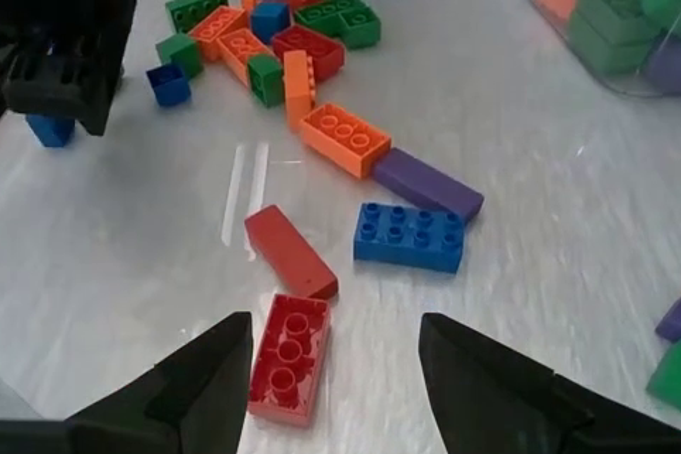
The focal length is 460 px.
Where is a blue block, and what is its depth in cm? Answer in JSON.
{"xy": [406, 235], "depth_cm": 27.7}
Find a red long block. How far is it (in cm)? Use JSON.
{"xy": [298, 37], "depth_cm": 42.0}
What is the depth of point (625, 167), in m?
0.312
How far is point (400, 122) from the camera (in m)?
0.368
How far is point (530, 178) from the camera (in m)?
0.316
